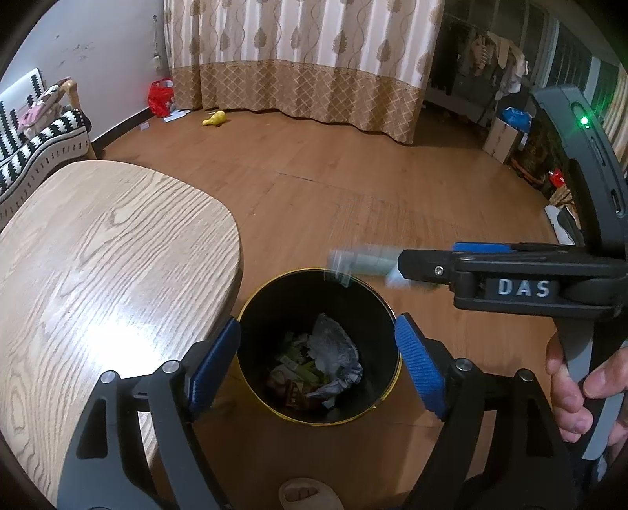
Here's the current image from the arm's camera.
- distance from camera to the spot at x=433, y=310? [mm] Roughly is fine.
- Estimated at 662 millimeters.
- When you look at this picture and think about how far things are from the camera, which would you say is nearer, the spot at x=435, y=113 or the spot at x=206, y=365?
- The spot at x=206, y=365 is nearer.
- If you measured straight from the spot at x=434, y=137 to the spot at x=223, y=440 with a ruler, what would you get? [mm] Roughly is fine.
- About 2217 millimeters apart.
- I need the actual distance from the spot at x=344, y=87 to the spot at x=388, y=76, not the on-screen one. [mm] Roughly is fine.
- Around 297 millimeters, point to point.
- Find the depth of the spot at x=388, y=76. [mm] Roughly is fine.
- Looks like 1136 millimeters.
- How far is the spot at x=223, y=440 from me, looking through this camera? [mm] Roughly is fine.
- The depth is 389 millimeters.
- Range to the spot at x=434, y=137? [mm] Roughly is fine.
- Close to 1649 millimeters.
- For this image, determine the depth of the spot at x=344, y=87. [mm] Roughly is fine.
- Somewhere near 1273 millimeters.
